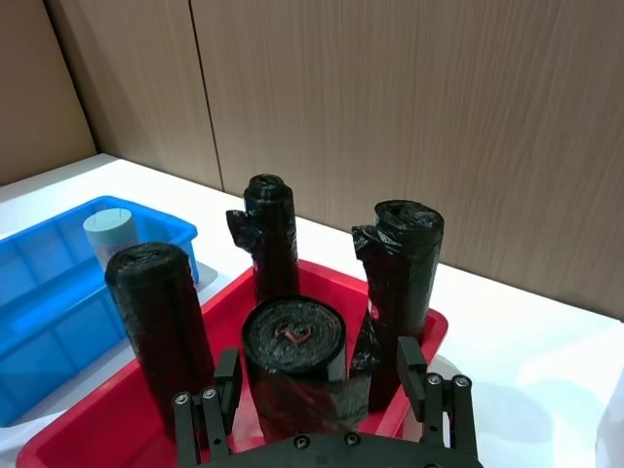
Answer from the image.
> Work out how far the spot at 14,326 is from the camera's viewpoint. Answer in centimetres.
About 40.0 centimetres.
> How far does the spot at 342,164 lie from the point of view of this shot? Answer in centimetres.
About 48.9 centimetres.
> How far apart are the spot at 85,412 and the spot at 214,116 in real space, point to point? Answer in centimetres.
About 45.6 centimetres.
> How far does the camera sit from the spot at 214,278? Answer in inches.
About 18.4 inches.
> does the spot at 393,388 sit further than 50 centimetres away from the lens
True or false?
False.
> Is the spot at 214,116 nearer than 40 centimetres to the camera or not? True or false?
False.
